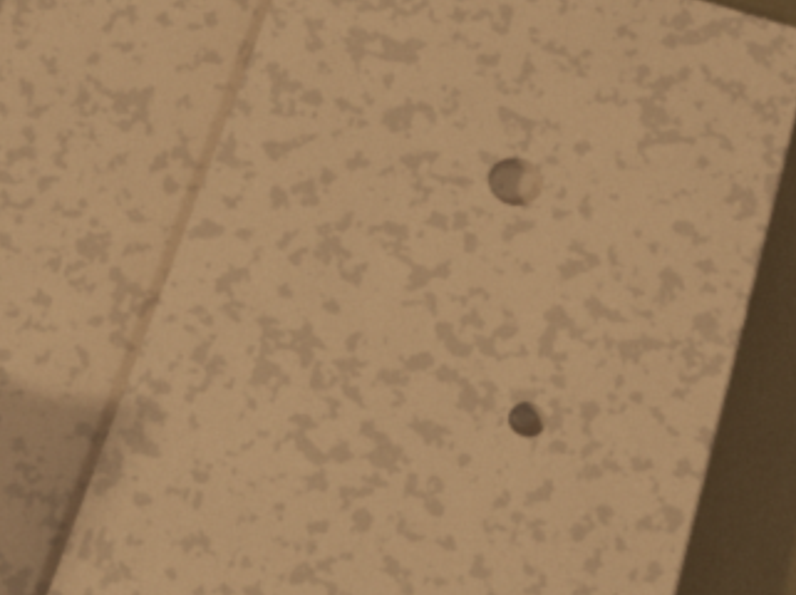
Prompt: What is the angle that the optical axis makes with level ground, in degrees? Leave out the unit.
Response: 64

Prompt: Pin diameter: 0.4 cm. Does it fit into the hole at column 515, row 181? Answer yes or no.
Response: Yes

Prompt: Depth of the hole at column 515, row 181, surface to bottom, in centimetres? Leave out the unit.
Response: 0.3

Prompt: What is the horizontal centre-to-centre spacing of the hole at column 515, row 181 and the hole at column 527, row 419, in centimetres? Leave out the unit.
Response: 3.6

